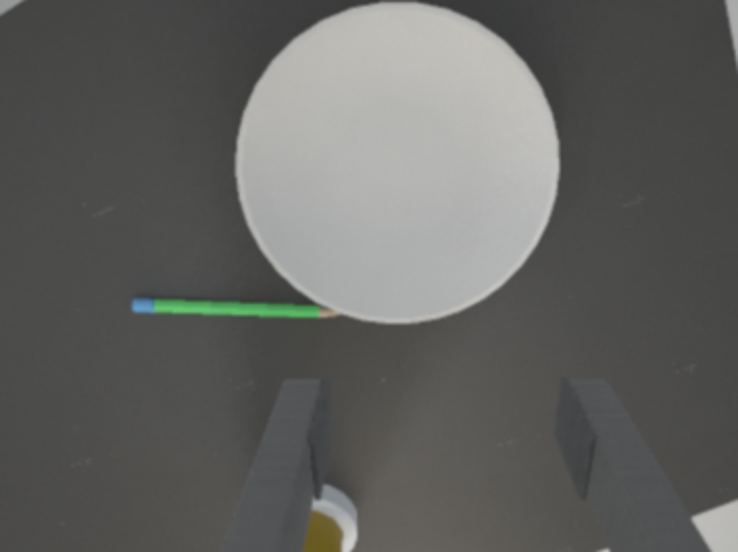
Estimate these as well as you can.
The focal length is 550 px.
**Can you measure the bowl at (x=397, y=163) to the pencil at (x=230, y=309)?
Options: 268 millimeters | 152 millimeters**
152 millimeters

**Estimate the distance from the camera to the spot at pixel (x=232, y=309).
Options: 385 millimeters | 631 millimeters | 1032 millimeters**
385 millimeters

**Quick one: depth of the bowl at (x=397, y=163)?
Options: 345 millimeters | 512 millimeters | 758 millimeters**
345 millimeters

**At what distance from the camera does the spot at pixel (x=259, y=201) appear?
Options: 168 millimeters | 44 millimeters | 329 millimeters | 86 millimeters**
329 millimeters

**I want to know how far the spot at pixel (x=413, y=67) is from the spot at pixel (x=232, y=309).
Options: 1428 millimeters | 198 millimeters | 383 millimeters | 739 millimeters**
198 millimeters

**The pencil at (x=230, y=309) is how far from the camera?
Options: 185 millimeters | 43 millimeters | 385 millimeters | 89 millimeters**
385 millimeters

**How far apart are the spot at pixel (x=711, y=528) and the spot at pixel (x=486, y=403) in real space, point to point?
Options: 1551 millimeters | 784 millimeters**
1551 millimeters

